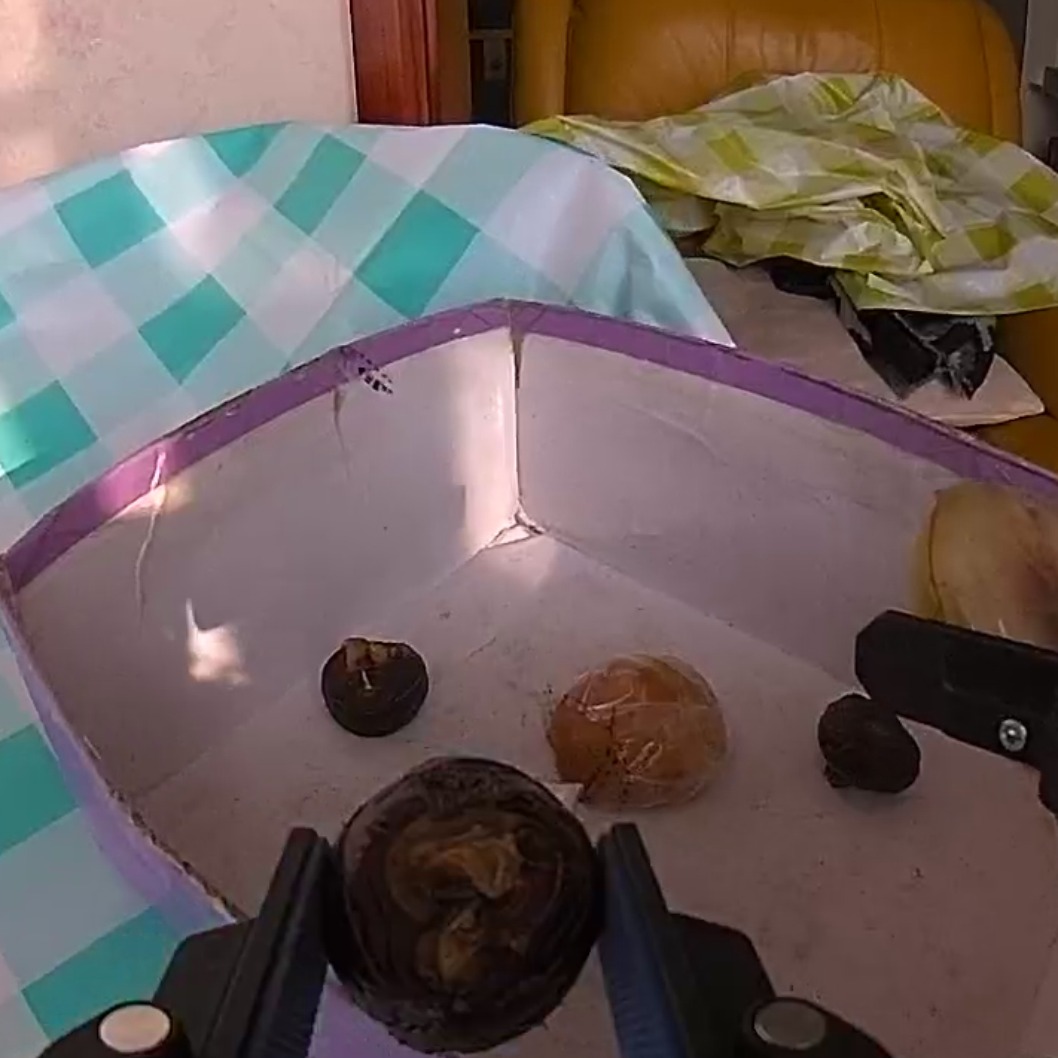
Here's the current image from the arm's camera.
> Pulled directly away from the camera, would the wrapped tan fruit at (637, 750) lead the way ahead of the dark round fruit at (469, 903)?
(A) no
(B) yes
(B)
> To pass between the smaller dark fruit at (868, 743) and the dark round fruit at (469, 903) without going around either, which side of the dark round fruit at (469, 903) should the fingers skim past, right or left?
(A) right
(B) left
(A)
> Suppose you list the objects from nearest to farthest relative to the camera. Is the smaller dark fruit at (868, 743) listed earlier than the dark round fruit at (469, 903)?
(A) no
(B) yes
(A)
> In a frame centered on the dark round fruit at (469, 903) with image x pointing right, is the x coordinate of the smaller dark fruit at (868, 743) positive or negative?
(A) negative
(B) positive
(B)
